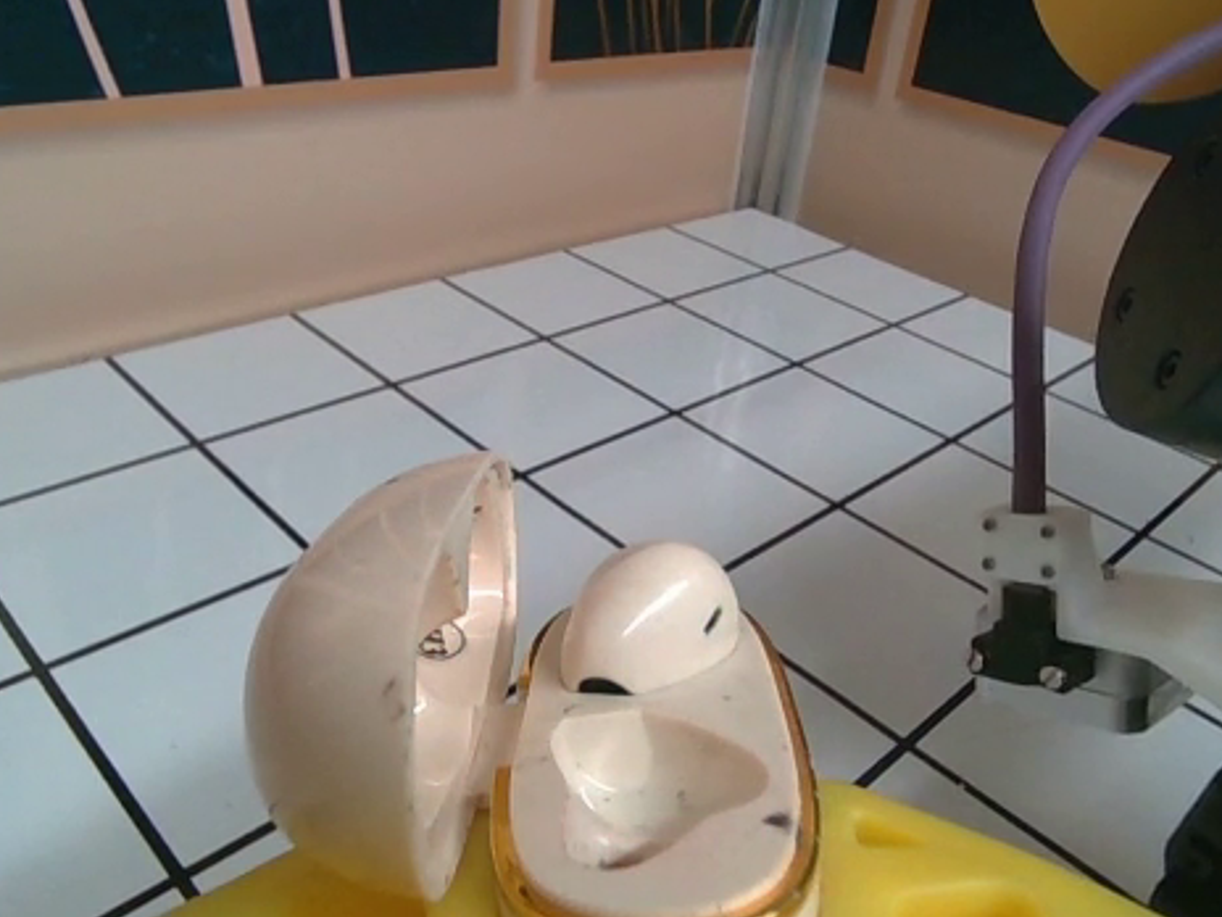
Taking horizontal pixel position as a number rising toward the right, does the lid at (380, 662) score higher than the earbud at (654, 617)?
no

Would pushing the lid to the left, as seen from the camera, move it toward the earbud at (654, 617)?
no

